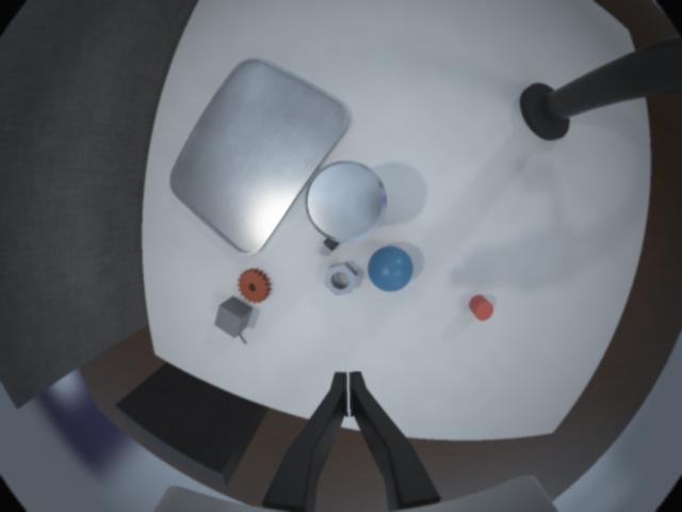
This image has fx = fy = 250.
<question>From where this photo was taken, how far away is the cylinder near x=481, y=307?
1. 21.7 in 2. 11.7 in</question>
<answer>2.</answer>
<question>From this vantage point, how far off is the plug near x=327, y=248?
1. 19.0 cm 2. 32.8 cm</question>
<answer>2.</answer>
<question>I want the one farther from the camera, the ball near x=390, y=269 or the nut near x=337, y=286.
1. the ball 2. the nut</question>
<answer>2.</answer>
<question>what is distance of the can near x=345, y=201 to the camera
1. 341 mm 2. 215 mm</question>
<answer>2.</answer>
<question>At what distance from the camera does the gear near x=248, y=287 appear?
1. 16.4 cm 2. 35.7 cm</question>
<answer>2.</answer>
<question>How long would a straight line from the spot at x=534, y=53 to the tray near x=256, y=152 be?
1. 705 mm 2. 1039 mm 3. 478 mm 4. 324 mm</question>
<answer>3.</answer>
